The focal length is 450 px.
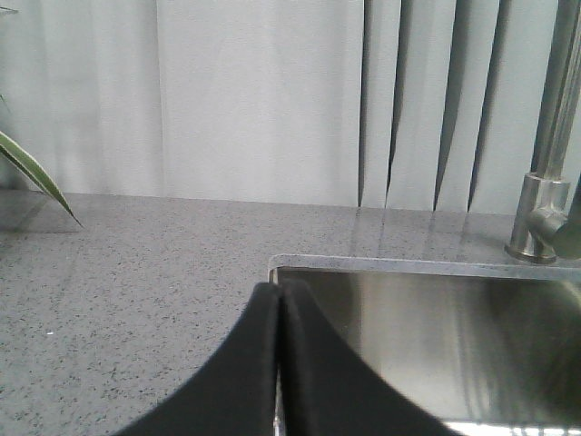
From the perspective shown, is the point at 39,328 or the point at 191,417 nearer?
the point at 191,417

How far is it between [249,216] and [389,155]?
0.219m

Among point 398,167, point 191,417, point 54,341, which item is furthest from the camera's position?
point 398,167

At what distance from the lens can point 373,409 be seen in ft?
0.210

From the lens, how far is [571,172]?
2.011 feet

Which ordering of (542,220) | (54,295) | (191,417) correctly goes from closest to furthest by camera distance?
(191,417)
(54,295)
(542,220)

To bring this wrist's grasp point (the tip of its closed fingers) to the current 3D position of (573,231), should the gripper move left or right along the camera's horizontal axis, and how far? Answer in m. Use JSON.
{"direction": "right", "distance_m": 0.278}

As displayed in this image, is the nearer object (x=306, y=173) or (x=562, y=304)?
(x=562, y=304)

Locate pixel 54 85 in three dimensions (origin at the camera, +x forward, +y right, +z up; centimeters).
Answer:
(60.5, -30.3, 15.5)

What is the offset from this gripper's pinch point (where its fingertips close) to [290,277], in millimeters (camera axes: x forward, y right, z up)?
(352, 11, -51)

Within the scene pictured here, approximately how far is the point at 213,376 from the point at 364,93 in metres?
0.578

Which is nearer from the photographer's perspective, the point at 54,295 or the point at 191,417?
the point at 191,417

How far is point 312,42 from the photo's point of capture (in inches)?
23.16

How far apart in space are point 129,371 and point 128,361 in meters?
0.011

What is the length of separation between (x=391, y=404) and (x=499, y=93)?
622 millimetres

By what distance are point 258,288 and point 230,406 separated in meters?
0.047

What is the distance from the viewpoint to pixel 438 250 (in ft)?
1.697

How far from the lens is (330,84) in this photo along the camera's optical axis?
604 mm

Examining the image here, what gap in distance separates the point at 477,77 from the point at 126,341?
0.526m

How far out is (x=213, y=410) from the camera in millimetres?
64

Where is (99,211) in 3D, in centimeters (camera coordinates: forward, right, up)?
(57.9, -23.2, -1.3)

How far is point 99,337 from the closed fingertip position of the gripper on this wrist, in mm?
254

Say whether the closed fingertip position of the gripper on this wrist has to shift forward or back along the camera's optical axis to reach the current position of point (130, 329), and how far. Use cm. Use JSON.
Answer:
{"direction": "forward", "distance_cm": 21.8}

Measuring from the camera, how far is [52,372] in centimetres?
29.0

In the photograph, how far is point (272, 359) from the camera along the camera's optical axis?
0.080m

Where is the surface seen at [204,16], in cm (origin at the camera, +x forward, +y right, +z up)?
(57.8, -9.6, 23.6)

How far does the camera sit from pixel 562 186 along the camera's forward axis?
0.470m
